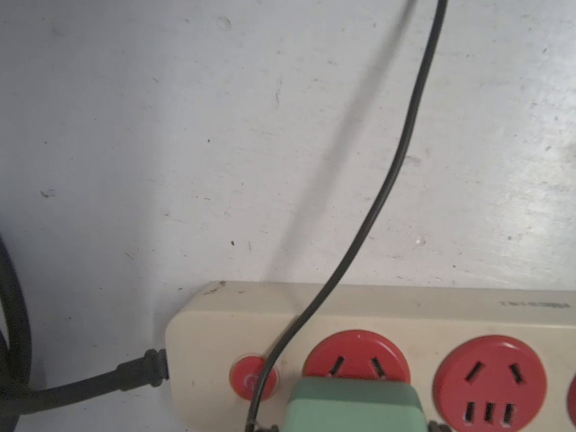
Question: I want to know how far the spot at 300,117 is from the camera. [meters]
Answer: About 0.117 meters.

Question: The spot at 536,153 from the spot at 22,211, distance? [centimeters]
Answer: About 19.1 centimeters.

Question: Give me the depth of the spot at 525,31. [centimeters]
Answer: About 10.4 centimeters.

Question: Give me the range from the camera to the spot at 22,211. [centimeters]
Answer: About 13.6 centimeters.

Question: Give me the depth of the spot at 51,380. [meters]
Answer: About 0.152 meters.

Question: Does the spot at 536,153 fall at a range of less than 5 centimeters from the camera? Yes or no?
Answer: No.

